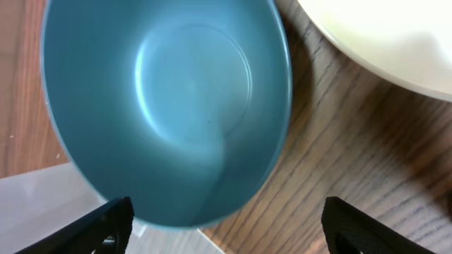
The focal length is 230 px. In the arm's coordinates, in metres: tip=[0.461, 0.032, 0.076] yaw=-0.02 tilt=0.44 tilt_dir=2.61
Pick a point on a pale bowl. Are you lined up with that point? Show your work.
Pale bowl: at (381, 42)
Going straight down, the gripper lands at: (251, 171)
Gap right in the picture ≈ 0.062 m
Gap up in the picture ≈ 0.072 m
Picture right, in the arm's axes = (cos(yaw), sin(yaw)) = (cos(-0.02), sin(-0.02)) = (1.000, -0.020)
Picture up, in the arm's axes = (-sin(yaw), cos(yaw)) = (0.020, 1.000)
Move = gap right · picture right + gap up · picture up = 0.062 · (1.000, -0.020) + 0.072 · (0.020, 1.000) = (0.063, 0.071) m
New position = tip + move = (0.461, 0.032) + (0.063, 0.071) = (0.524, 0.103) m
Length of the move = √(0.063² + 0.071²) = 0.095 m
Lined up (within 0.02 m)? 0.095 ≥ 0.02, so no
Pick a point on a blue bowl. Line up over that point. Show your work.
Blue bowl: at (176, 106)
Going straight down, the gripper lands at: (251, 171)
Gap right in the picture ≈ -0.078 m
Gap up in the picture ≈ 0.028 m
Picture right, in the arm's axes = (cos(yaw), sin(yaw)) = (cos(-0.02), sin(-0.02)) = (1.000, -0.020)
Picture up, in the arm's axes = (-sin(yaw), cos(yaw)) = (0.020, 1.000)
Move = gap right · picture right + gap up · picture up = -0.078 · (1.000, -0.020) + 0.028 · (0.020, 1.000) = (-0.077, 0.030) m
New position = tip + move = (0.461, 0.032) + (-0.077, 0.030) = (0.384, 0.062) m
Length of the move = √((-0.077)² + 0.030²) = 0.083 m
Lined up to begin with (within 0.02 m)? 0.083 ≥ 0.02, so no
